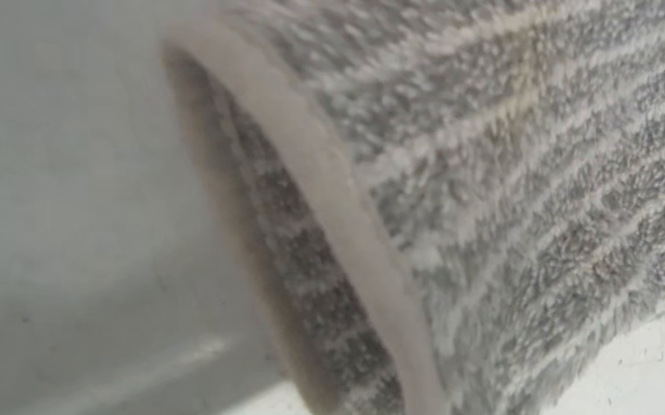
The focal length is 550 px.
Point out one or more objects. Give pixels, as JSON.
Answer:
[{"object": "dishcloth", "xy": [572, 146]}]

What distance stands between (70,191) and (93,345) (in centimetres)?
2.5

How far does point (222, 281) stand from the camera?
0.113 meters

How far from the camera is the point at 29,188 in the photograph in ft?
0.324

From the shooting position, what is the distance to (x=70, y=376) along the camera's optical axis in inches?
4.30

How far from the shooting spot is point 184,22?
97mm

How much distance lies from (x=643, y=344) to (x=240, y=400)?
13.1 centimetres

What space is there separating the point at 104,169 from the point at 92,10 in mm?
22

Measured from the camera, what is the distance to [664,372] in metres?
0.182

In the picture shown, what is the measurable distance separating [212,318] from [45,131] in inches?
1.53

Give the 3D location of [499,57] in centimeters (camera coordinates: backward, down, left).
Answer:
(-9.4, -2.5, -2.9)

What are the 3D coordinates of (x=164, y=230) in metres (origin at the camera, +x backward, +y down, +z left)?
(-0.107, 0.003, 0.025)

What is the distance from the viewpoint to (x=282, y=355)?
0.399 ft

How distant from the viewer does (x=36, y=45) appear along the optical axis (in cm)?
9.3

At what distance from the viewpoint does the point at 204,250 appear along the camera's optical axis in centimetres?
11.1
